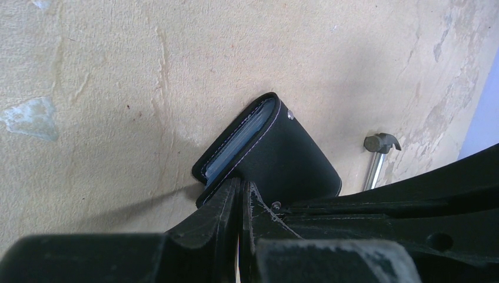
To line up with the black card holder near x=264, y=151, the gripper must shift right.
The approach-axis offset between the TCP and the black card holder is 2.5 centimeters.
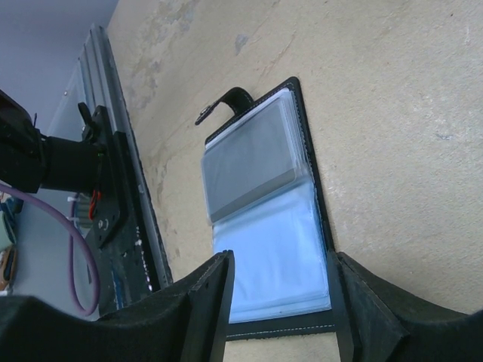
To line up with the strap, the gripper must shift left.
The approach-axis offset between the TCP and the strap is 13.4 centimeters.
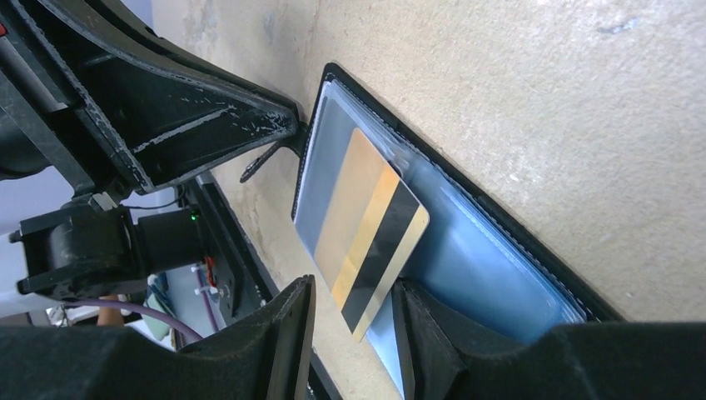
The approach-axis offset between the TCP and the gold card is 1.3 centimeters.
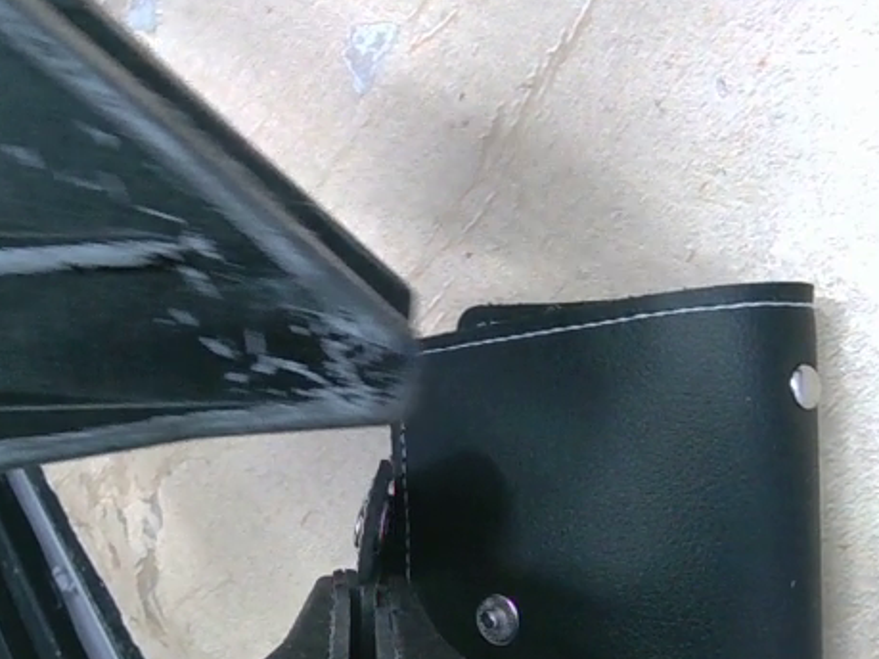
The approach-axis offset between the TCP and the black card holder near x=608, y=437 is 0.7 centimeters.
